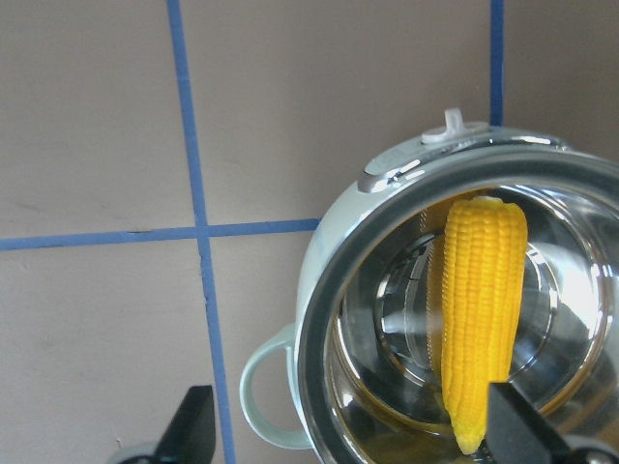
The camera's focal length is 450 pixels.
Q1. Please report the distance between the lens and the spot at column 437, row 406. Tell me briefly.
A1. The camera sees the spot at column 437, row 406 at a depth of 13.6 in.

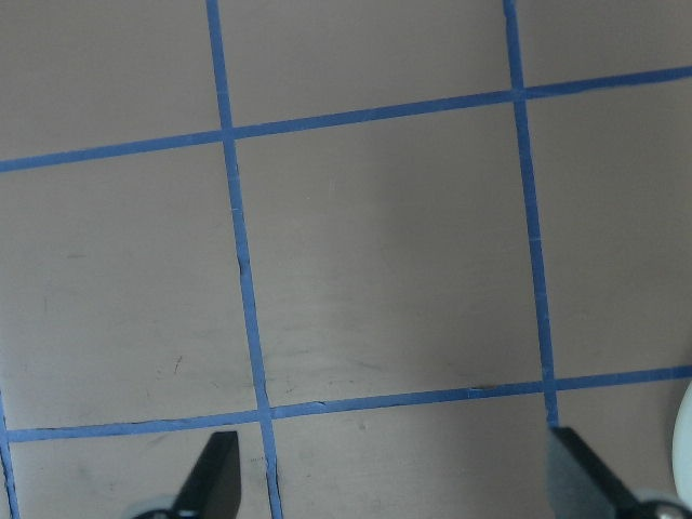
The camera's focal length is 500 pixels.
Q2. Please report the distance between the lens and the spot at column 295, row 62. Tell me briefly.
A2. The camera sees the spot at column 295, row 62 at a depth of 16.1 in.

